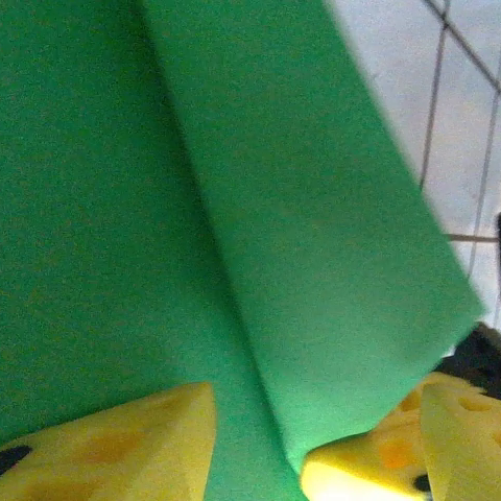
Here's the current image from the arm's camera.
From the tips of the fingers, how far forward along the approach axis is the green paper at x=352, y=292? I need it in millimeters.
10 millimeters
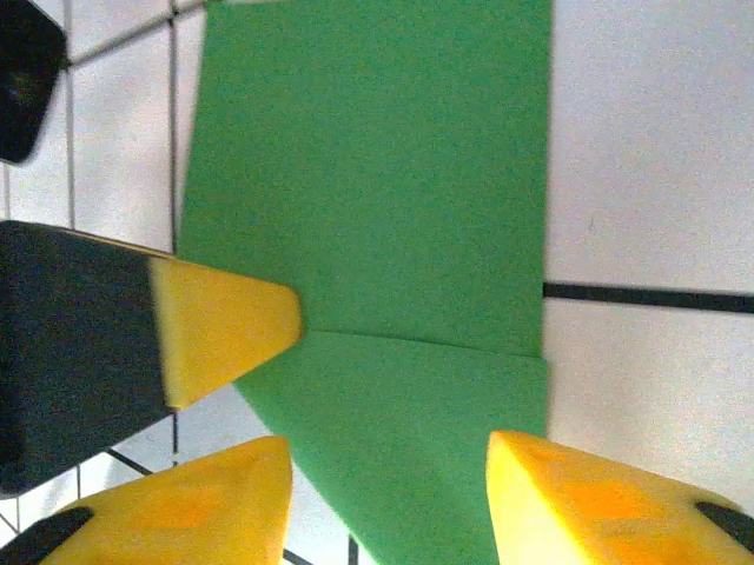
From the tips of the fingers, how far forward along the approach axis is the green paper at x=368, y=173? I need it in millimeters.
67 millimeters
